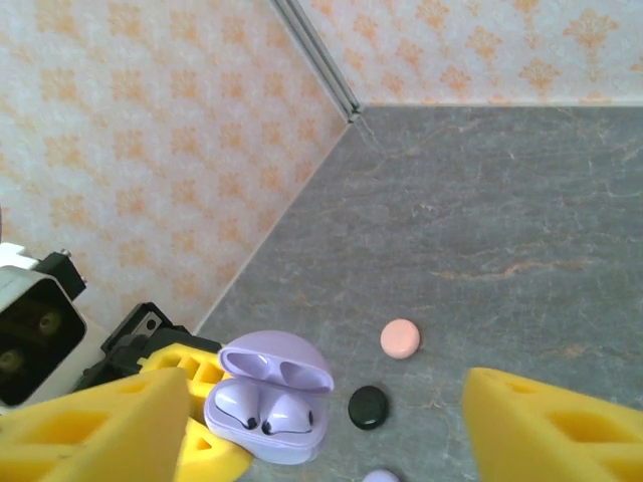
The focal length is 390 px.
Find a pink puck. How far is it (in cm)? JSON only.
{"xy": [400, 335], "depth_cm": 48.0}
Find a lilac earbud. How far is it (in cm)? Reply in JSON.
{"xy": [291, 414], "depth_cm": 14.3}
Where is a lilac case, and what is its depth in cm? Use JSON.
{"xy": [277, 362], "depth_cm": 15.2}
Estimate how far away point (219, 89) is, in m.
0.735
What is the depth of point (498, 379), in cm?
8.2
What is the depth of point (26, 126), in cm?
56.2
